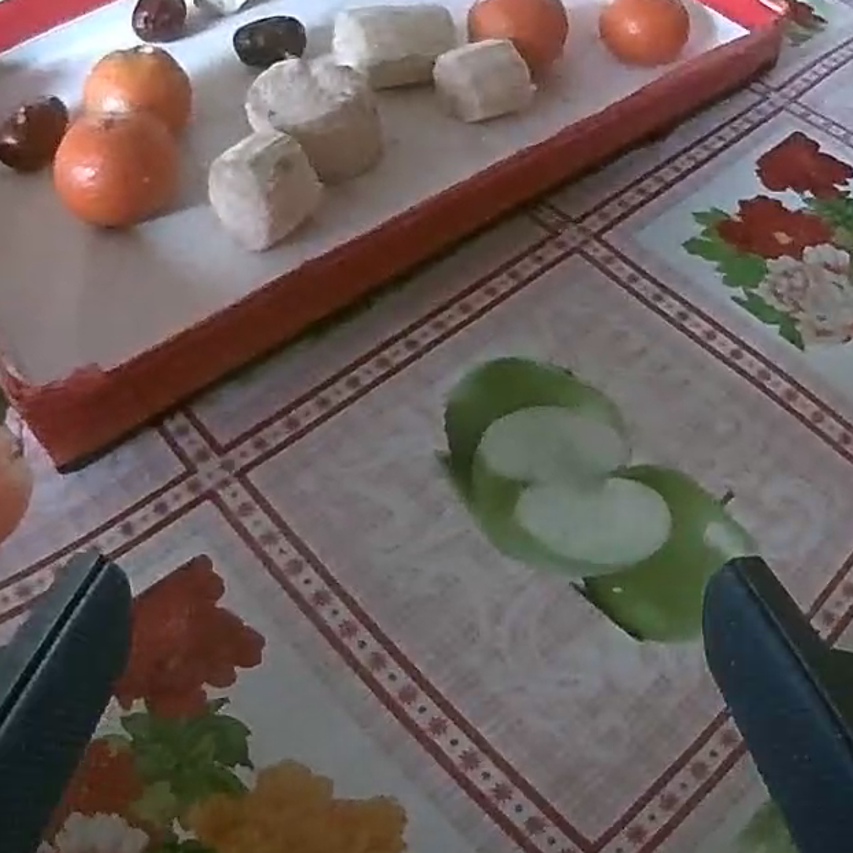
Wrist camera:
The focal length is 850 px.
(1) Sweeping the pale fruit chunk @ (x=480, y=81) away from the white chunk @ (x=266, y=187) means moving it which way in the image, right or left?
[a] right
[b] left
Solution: a
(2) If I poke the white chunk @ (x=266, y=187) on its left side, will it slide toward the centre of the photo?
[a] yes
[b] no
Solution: a
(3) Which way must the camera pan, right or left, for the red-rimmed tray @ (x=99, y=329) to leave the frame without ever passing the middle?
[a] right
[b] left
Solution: a
